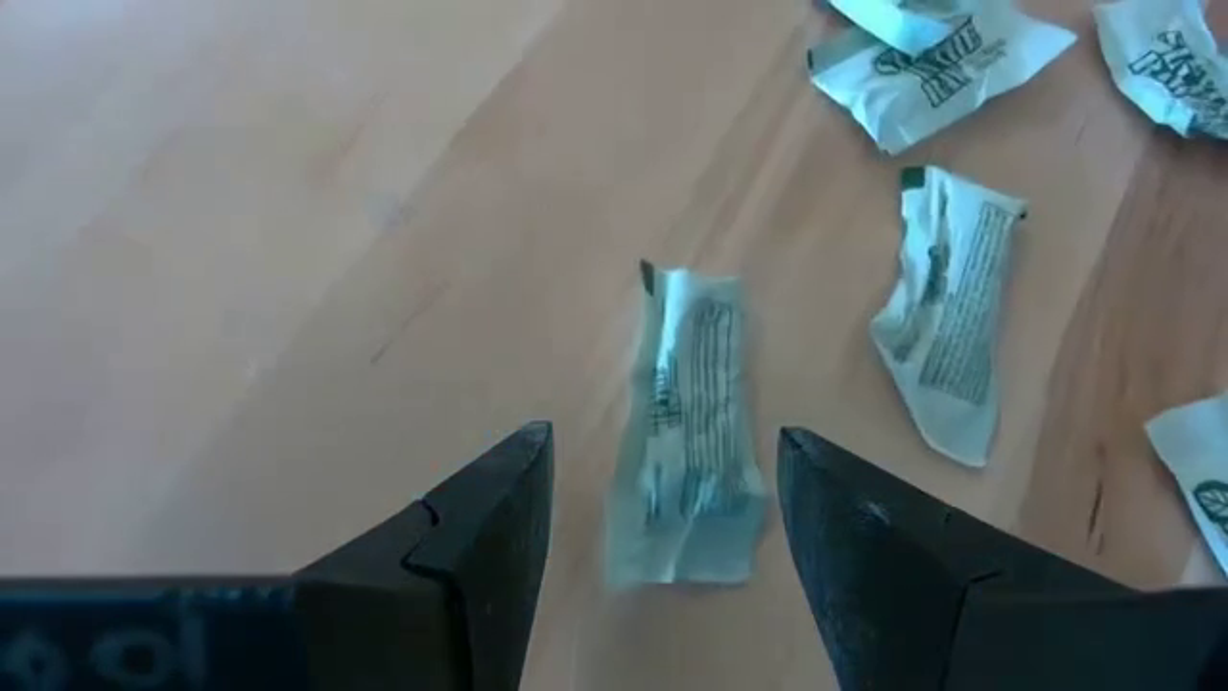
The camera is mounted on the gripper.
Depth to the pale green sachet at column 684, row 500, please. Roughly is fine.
Approximately 0.11 metres.
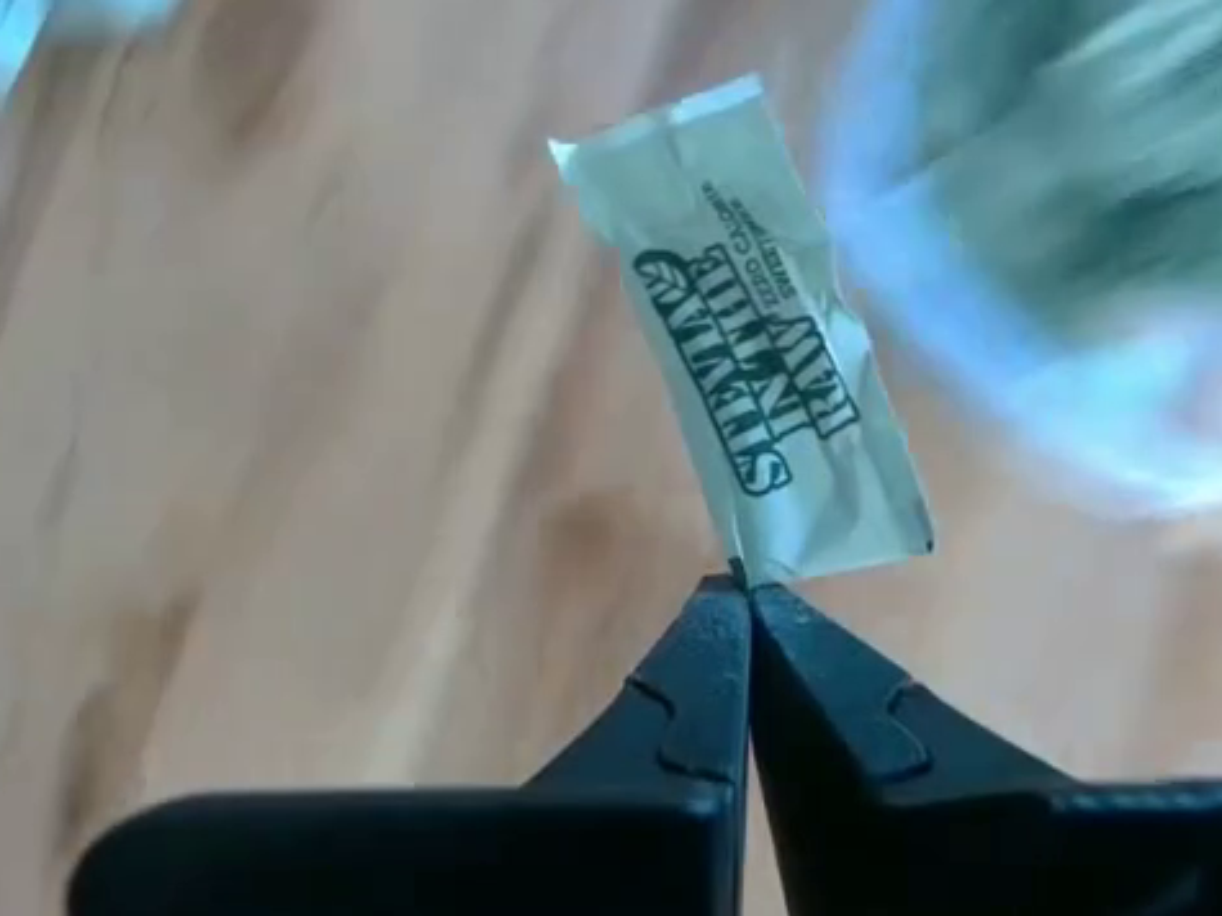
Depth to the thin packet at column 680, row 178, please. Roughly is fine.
Approximately 0.10 metres.
